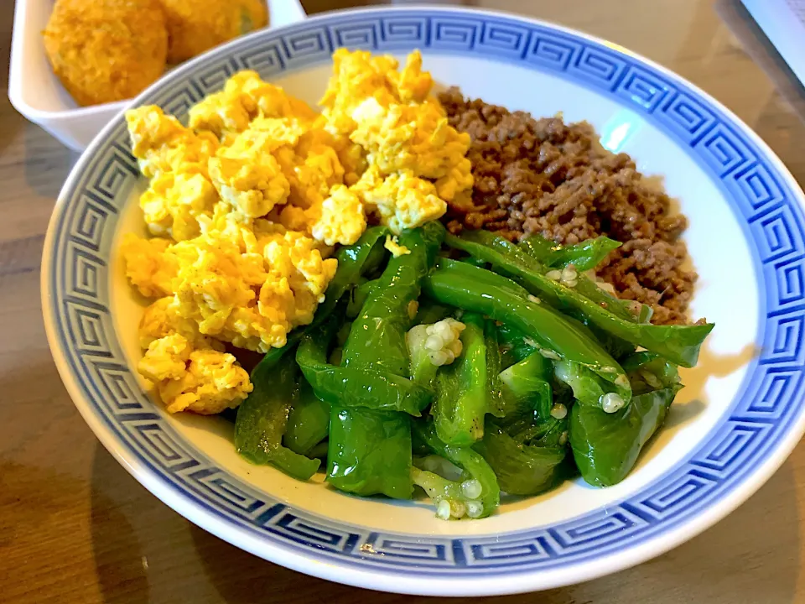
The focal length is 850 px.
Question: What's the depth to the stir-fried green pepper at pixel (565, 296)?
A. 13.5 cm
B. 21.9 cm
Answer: B. 21.9 cm

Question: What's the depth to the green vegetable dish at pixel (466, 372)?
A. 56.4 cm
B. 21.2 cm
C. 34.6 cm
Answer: B. 21.2 cm

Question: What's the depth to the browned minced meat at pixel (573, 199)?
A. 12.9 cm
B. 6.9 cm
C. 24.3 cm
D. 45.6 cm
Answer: C. 24.3 cm

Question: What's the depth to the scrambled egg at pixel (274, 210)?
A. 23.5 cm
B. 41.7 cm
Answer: A. 23.5 cm

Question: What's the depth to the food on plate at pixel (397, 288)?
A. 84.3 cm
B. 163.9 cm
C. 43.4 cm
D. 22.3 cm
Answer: D. 22.3 cm

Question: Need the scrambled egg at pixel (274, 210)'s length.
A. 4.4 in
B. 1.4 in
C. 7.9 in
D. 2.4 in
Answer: A. 4.4 in

